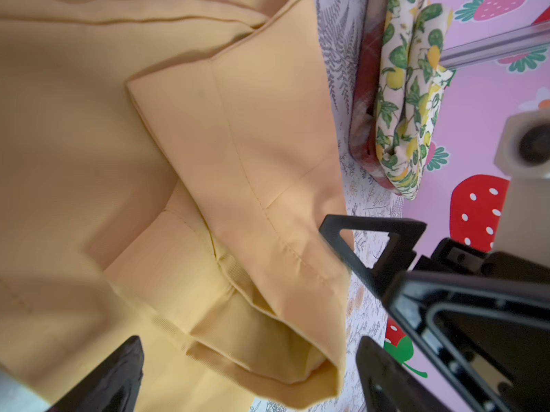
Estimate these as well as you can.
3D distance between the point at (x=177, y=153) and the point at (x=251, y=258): 64 mm
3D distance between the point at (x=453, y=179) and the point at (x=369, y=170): 409 mm
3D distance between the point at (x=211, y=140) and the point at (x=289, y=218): 74 mm
